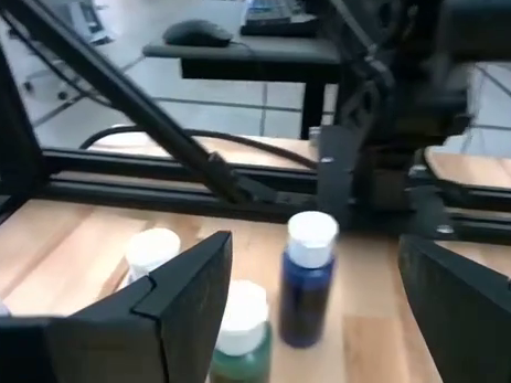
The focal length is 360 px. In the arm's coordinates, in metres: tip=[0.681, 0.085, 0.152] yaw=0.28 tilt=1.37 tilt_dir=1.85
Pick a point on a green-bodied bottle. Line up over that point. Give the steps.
Green-bodied bottle: pixel (241, 365)
Spot straight below the gripper: below the image
Gap right in the image ≈ -0.027 m
Gap up in the image ≈ 0.013 m
Image right, in the arm's axes = (cos(yaw), sin(yaw)) = (cos(0.28), sin(0.28)) = (0.961, 0.276)
Image up, in the arm's axes = (-sin(yaw), cos(yaw)) = (-0.276, 0.961)
Move = gap right × image right + gap up × image up = -0.027 × (0.961, 0.276) + 0.013 × (-0.276, 0.961) = (-0.030, 0.005) m
Goal = tip + move = (0.681, 0.085) + (-0.030, 0.005) = (0.651, 0.090) m
Length of the move = √((-0.030)² + 0.005²) = 0.030 m
Lined up to begin with (within 0.02 m)? 0.030 ≥ 0.02, so no
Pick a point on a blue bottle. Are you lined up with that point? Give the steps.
Blue bottle: pixel (309, 259)
Spot straight below the gripper: below the image
Gap right in the image ≈ 0.006 m
Gap up in the image ≈ 0.069 m
Image right, in the arm's axes = (cos(yaw), sin(yaw)) = (cos(0.28), sin(0.28)) = (0.961, 0.276)
Image up, in the arm's axes = (-sin(yaw), cos(yaw)) = (-0.276, 0.961)
Move = gap right × image right + gap up × image up = 0.006 × (0.961, 0.276) + 0.069 × (-0.276, 0.961) = (-0.013, 0.068) m
Goal = tip + move = (0.681, 0.085) + (-0.013, 0.068) = (0.668, 0.153) m
Length of the move = √((-0.013)² + 0.068²) = 0.069 m
Lined up (within 0.02 m)? 0.069 ≥ 0.02, so no
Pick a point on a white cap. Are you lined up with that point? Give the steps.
White cap: pixel (311, 224)
Spot straight below the gripper: below the image
Gap right in the image ≈ 0.007 m
Gap up in the image ≈ 0.083 m
Image right, in the arm's axes = (cos(yaw), sin(yaw)) = (cos(0.28), sin(0.28)) = (0.961, 0.276)
Image up, in the arm's axes = (-sin(yaw), cos(yaw)) = (-0.276, 0.961)
Move = gap right × image right + gap up × image up = 0.007 × (0.961, 0.276) + 0.083 × (-0.276, 0.961) = (-0.016, 0.082) m
Goal = tip + move = (0.681, 0.085) + (-0.016, 0.082) = (0.665, 0.167) m
Length of the move = √((-0.016)² + 0.082²) = 0.084 m
Lined up (within 0.02 m)? 0.084 ≥ 0.02, so no
